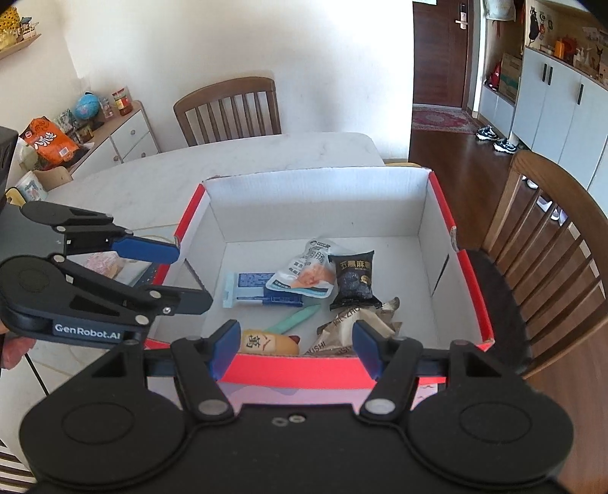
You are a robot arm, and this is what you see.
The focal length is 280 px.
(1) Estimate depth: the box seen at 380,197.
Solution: 328mm
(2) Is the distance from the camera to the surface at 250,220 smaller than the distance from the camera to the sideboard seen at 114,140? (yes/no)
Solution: yes
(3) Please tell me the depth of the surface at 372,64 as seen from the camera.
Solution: 964mm
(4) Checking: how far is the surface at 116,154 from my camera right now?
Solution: 989mm
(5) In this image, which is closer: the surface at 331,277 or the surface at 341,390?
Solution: the surface at 341,390
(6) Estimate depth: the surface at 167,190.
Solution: 540mm
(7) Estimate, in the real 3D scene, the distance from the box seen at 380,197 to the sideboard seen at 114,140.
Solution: 1185mm
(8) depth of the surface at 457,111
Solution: 2307mm
